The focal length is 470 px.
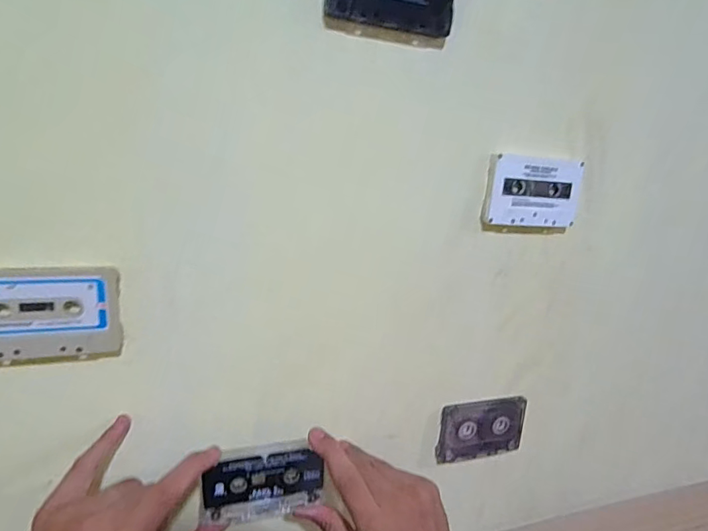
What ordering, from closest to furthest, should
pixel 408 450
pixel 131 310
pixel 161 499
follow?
pixel 161 499 < pixel 131 310 < pixel 408 450

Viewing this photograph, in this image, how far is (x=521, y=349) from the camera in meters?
0.506

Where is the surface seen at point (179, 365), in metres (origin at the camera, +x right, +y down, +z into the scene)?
(-0.144, 0.083, 0.396)

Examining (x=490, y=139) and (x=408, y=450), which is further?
(x=408, y=450)

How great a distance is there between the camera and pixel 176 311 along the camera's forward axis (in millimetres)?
383

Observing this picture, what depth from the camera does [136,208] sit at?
352 mm

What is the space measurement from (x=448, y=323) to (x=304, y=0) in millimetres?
305

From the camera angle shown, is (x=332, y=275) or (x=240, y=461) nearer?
(x=240, y=461)

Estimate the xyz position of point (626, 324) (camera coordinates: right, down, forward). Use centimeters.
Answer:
(33.7, 7.2, 57.4)

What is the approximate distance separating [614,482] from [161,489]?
1.945 feet

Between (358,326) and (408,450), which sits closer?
(358,326)

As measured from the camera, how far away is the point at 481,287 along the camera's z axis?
0.464 m

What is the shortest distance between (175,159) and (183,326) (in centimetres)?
13.3

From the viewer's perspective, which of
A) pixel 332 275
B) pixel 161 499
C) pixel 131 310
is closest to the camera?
pixel 161 499

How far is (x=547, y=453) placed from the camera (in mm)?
563

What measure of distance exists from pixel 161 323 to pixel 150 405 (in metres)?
0.072

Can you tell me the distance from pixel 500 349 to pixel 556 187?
17.5cm

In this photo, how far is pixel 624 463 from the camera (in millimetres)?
621

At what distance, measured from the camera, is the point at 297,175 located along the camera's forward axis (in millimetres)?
384

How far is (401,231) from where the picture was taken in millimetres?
425

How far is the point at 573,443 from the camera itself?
585mm

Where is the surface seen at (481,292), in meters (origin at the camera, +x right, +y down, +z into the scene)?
(0.126, 0.027, 0.466)

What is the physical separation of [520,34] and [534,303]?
0.854 feet
